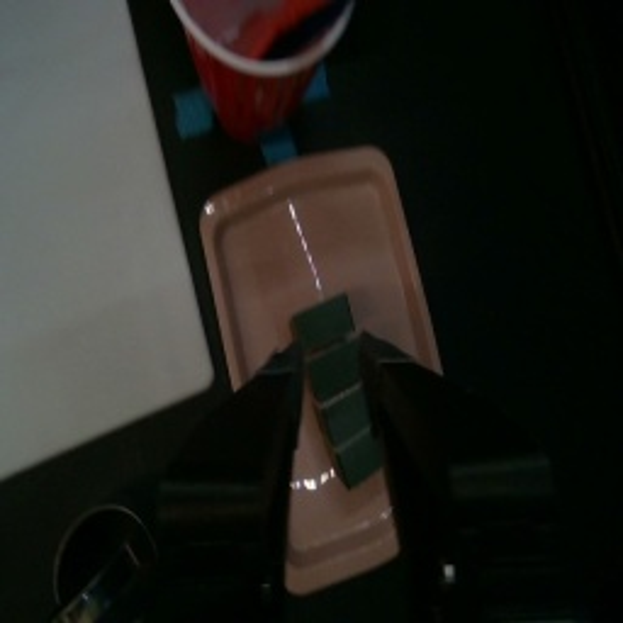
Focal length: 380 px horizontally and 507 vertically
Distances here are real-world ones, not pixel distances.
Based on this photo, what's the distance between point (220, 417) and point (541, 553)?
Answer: About 6.9 cm apart.
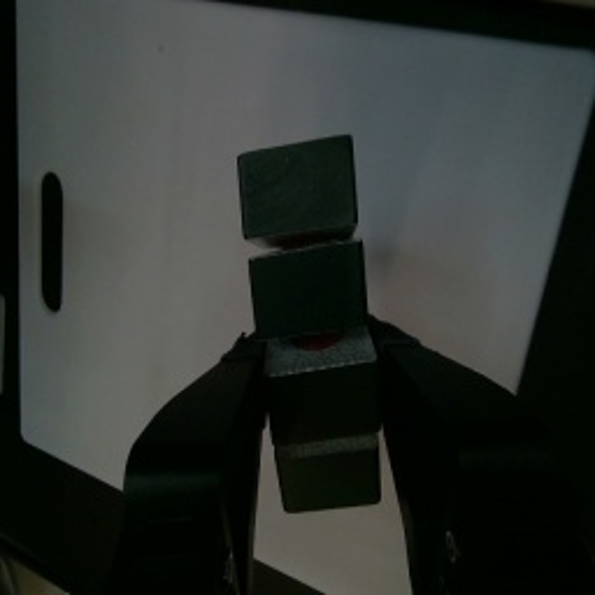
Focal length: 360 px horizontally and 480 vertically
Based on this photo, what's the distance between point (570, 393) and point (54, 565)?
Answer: About 43.1 cm apart.
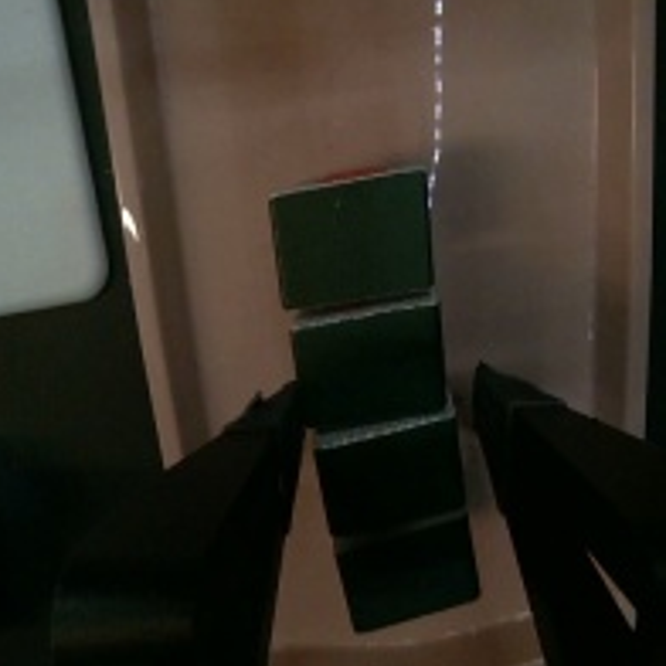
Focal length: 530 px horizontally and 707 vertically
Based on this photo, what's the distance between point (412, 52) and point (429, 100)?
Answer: About 1.1 cm apart.
